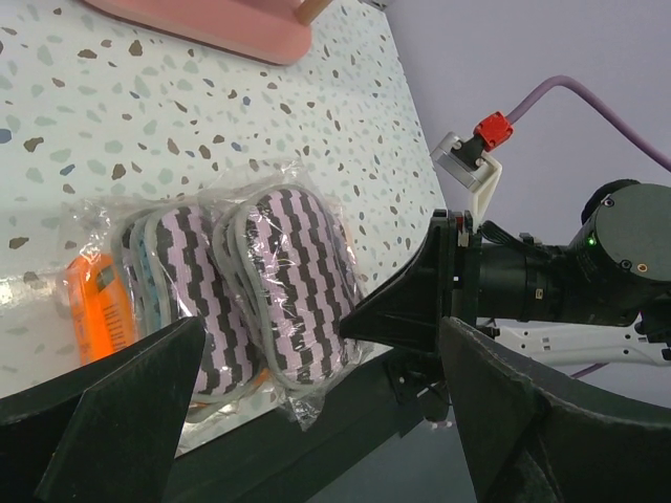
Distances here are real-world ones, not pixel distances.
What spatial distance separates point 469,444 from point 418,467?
0.571 m

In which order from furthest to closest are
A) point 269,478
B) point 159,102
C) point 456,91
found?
point 456,91, point 159,102, point 269,478

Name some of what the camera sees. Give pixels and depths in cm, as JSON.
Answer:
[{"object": "orange packet", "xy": [100, 309], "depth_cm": 33.8}]

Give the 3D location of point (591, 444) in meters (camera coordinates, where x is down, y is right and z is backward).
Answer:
(0.028, 0.037, -0.060)

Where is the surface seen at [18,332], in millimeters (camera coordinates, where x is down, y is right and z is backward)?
(64, -266, -332)

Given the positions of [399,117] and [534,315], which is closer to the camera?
[534,315]

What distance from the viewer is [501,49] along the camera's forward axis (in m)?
0.825

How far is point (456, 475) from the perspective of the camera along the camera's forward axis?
671 millimetres

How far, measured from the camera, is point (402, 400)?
0.623 metres

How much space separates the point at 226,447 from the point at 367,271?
13.25 inches

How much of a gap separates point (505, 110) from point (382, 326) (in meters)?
0.700

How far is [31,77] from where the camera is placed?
1.277 ft

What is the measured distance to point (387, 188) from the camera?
765 millimetres

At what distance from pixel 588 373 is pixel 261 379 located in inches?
28.75

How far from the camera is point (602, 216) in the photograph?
21.7 centimetres

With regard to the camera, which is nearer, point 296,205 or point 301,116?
point 296,205

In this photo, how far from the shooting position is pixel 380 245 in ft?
2.309

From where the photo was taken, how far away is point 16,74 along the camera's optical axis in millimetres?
380
